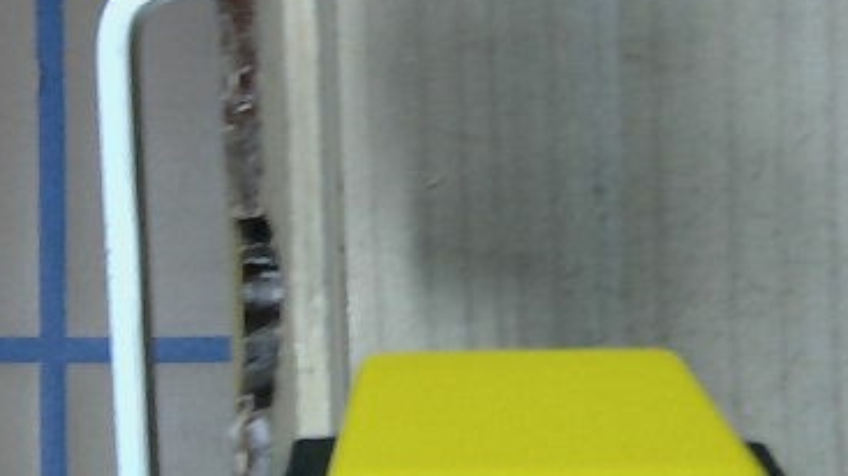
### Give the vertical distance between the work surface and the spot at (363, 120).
11.4 cm

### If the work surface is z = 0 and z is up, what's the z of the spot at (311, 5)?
15.1 cm

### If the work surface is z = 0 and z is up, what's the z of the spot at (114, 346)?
0.0 cm

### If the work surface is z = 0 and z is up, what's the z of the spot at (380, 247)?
11.4 cm

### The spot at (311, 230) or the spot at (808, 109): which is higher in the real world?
The spot at (311, 230)

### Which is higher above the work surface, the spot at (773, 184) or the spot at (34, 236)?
The spot at (773, 184)

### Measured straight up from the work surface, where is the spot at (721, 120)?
12.1 cm

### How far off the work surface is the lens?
40.7 cm

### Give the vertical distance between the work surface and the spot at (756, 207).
12.1 cm

